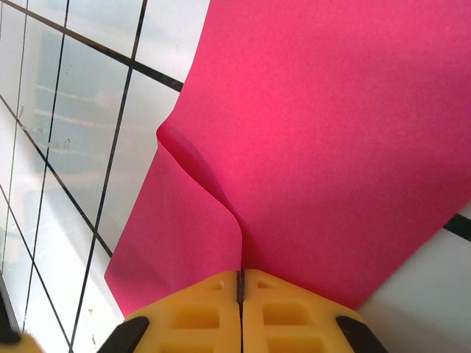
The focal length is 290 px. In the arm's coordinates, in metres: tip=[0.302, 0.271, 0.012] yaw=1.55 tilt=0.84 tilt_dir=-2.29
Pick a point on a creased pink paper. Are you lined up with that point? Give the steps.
Creased pink paper: at (331, 147)
Spot straight below the gripper: (246, 284)
Offset right in the picture ≈ 0.031 m
Offset up in the picture ≈ 0.042 m
Picture right, in the arm's axes = (cos(yaw), sin(yaw)) = (cos(1.55), sin(1.55)) = (0.021, 1.000)
Picture up, in the arm's axes = (-sin(yaw), cos(yaw)) = (-1.000, 0.021)
Move = offset right · picture right + offset up · picture up = 0.031 · (0.021, 1.000) + 0.042 · (-1.000, 0.021) = (-0.041, 0.032) m
Goal = tip + move = (0.302, 0.271) + (-0.041, 0.032) = (0.261, 0.303) m
Length of the move = √((-0.041)² + 0.032²) = 0.052 m
Lined up (within 0.02 m)? 0.052 ≥ 0.02, so no
